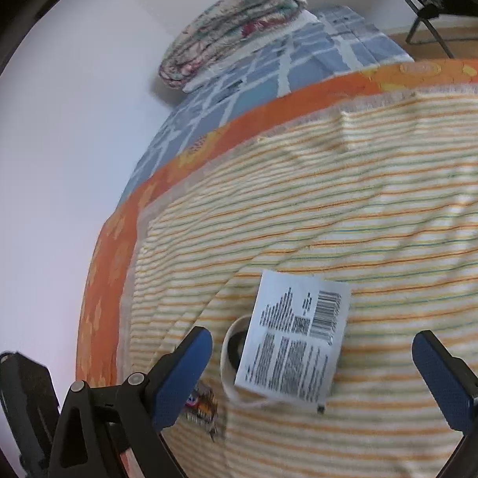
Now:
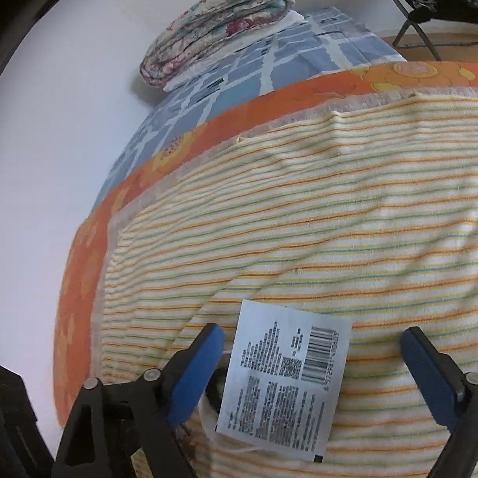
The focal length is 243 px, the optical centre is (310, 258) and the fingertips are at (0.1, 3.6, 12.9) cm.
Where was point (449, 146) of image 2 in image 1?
[444, 140]
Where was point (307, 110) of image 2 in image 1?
[320, 111]
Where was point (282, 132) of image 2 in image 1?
[297, 132]
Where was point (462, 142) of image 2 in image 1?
[457, 135]
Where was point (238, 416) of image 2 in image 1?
[254, 369]
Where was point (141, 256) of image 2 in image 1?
[172, 242]
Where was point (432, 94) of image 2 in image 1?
[430, 93]
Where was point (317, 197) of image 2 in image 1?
[327, 187]
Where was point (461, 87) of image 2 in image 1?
[460, 84]
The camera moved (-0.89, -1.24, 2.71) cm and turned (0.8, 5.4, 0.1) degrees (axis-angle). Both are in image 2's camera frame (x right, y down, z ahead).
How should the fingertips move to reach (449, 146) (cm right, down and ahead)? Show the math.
Match in image 1: (444, 140)
Lens distortion: large, but it mostly cancels out here
With the camera's turn undone = (444, 140) rotated by (-0.8, -5.4, -0.1) degrees = (415, 149)
Disparity in x = 415 − 449 = -34 px
Pixels from centre = 415 − 310 = 105 px
Depth = (focal length × move right − pixels from centre × move ahead) / disparity = (243 × (-0.89) − 105 × 2.71) / (-34) = (-216.27 − 284.55) / (-34) = -500.82 / (-34) = 14.7 cm
Right of the camera ≈ 10.5 cm
Down from the camera ≈ -8.4 cm
From the fingertips = (right, down, depth) − fingertips = (10.5, -8.4, 14.7) − (0.1, 3.6, 12.9) = (10.4, -12.0, 1.8) cm
Between the fingers? no
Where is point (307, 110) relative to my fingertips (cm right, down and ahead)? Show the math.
Match in image 1: (320, 111)
Lens distortion: too large to triangulate
Estimated depth ≈ 20.2 cm
Right of the camera ≈ -0.2 cm
Down from the camera ≈ -14.3 cm
From the fingertips = (right, down, depth) − fingertips = (-0.2, -14.3, 20.2) − (0.1, 3.6, 12.9) = (-0.3, -17.9, 7.3) cm
Between the fingers? no
